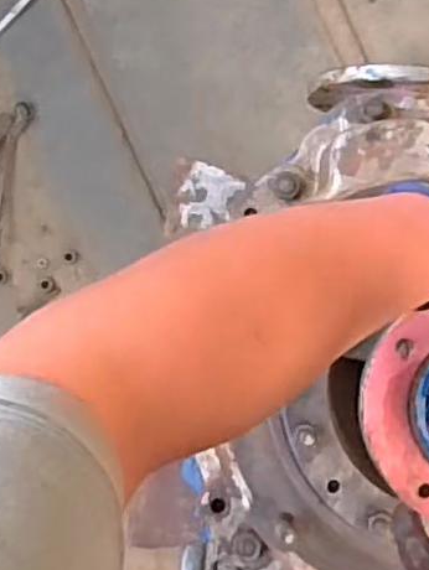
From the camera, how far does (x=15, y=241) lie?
1.387 metres

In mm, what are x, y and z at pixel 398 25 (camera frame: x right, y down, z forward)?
(335, -473, 1417)

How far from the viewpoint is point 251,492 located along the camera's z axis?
0.647 metres

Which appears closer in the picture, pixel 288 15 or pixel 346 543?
pixel 346 543

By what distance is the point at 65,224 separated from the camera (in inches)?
55.04

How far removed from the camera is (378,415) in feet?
1.744

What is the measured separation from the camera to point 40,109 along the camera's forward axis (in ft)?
4.588

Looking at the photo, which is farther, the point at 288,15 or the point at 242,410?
the point at 288,15

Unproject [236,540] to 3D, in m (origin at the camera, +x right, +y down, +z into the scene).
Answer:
(0.018, 0.220, 0.711)

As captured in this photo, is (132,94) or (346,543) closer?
(346,543)

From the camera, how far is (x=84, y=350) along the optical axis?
11.36 inches

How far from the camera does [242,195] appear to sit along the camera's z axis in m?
0.735

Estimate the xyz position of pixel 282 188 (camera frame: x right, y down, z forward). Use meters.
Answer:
(0.061, -0.087, 0.711)

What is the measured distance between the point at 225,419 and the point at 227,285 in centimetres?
5.4

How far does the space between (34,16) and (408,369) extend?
3.756 feet

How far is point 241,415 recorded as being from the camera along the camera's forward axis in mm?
331

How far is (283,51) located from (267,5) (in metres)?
0.090

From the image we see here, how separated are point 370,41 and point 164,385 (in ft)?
4.096

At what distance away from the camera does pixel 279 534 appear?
0.618 metres

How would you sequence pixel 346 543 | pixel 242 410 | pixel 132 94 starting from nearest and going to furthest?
1. pixel 242 410
2. pixel 346 543
3. pixel 132 94

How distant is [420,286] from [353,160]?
0.274 m

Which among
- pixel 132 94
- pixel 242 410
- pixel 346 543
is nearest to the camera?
pixel 242 410

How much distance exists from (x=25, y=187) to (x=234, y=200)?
29.41 inches
